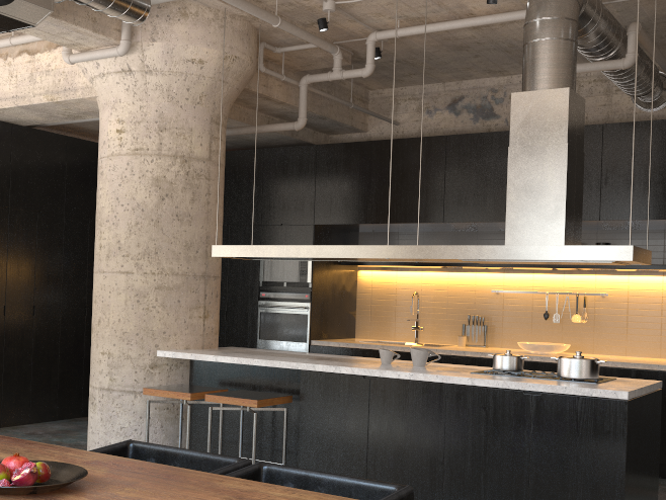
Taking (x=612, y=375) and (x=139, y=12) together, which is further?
(x=612, y=375)

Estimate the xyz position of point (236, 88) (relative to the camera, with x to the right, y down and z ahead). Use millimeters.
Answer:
(-816, -1356, 7574)

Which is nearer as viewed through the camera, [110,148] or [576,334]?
[110,148]

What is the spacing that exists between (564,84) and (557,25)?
37 centimetres

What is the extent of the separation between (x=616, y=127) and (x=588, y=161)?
0.37m

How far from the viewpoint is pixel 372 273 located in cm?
1026

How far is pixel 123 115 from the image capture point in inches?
283

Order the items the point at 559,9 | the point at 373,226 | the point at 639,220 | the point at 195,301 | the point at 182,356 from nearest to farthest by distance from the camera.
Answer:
the point at 559,9, the point at 182,356, the point at 195,301, the point at 639,220, the point at 373,226

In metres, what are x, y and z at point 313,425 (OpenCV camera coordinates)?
(-0.14, 1.22, 6.18)

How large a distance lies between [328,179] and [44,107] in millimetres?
3003

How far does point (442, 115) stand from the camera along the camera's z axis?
9973 millimetres

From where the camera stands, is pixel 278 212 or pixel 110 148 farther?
pixel 278 212

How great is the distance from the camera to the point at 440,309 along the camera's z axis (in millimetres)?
9825

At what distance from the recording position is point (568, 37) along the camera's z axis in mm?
5897

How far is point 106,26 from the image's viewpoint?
266 inches

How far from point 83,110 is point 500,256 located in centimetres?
420

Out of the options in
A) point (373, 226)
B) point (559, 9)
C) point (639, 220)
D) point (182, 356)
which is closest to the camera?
point (559, 9)

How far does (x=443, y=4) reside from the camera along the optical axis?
7.38m

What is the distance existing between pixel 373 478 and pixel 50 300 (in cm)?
466

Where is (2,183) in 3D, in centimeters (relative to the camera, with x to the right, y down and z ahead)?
(-324, -65, 862)

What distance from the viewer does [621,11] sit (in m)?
7.50

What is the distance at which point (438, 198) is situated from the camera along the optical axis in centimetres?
883

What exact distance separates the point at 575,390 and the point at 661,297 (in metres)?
3.82
